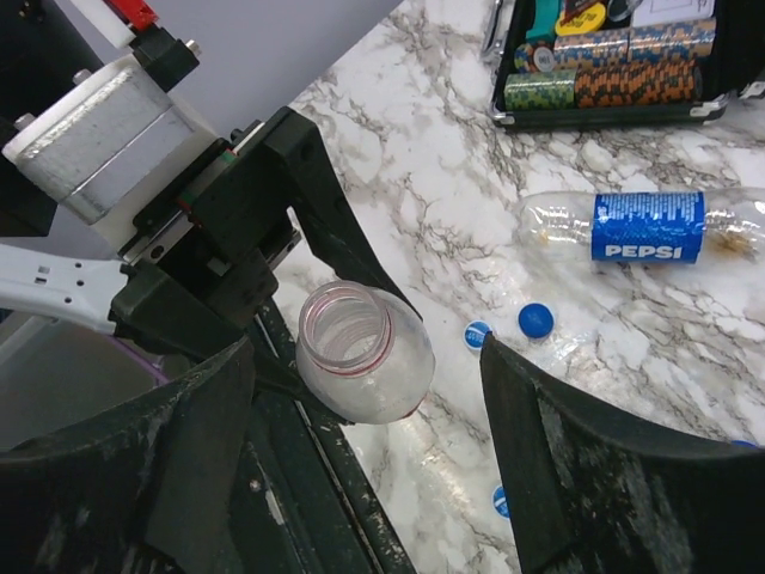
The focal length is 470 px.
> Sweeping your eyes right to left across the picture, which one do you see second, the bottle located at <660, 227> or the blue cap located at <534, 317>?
The blue cap.
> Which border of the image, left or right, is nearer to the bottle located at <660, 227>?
Right.
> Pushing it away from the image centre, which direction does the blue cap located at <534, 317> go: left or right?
Right.
